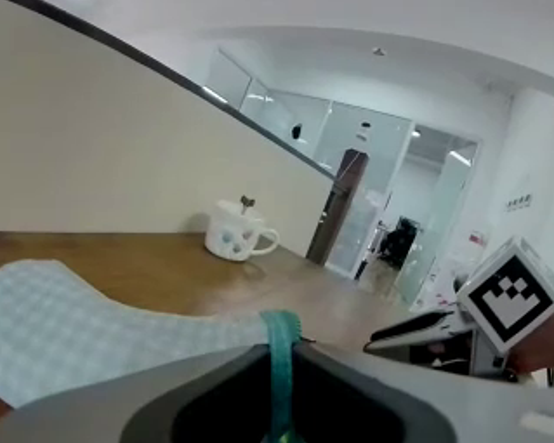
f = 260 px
At what distance from the camera does point (342,219) appear? Reply in plain English.
Close to 6.0ft.

At what distance from the camera does point (466,124) appear? Reply in plain English.
Close to 9.7ft.

At what distance from the camera does point (386,115) appear? Reply in plain English.
Close to 11.5ft.

At what distance from the camera does point (349,85) appear? Reply in plain English.
Close to 12.1ft.

At what distance from the camera does point (209,65) appear? Reply in plain English.
Close to 11.1ft.

At what distance from the camera does point (403,311) appear? Reply in plain English.
Close to 1.7ft.

